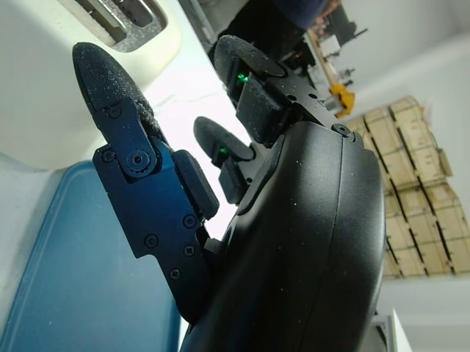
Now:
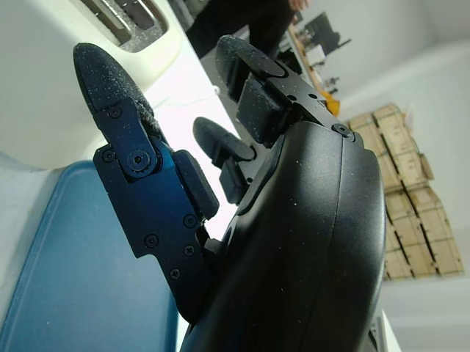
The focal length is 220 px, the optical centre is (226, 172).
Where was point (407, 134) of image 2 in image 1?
[426, 128]
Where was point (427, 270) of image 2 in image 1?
[441, 269]
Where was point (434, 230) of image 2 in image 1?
[450, 228]
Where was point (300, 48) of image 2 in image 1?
[314, 38]
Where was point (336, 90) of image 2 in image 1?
[351, 82]
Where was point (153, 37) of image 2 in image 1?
[150, 34]
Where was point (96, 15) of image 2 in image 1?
[90, 13]
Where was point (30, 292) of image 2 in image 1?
[32, 293]
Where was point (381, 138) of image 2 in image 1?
[398, 132]
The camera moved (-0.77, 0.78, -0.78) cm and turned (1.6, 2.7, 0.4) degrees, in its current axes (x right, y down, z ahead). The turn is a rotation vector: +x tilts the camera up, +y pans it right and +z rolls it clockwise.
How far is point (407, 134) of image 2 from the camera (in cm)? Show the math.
Same point in image 1: (426, 128)
Lens distortion: small
Without the rotation = (426, 128) rotated by (-1.6, -2.7, -0.4) degrees = (407, 135)
Shift in y = 135 - 134 = 1 px, too small to triangulate
Estimated depth ~ 282.3 cm
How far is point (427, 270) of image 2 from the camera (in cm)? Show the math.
Same point in image 1: (441, 269)
Lens distortion: too large to triangulate
Estimated depth ~ 295.8 cm
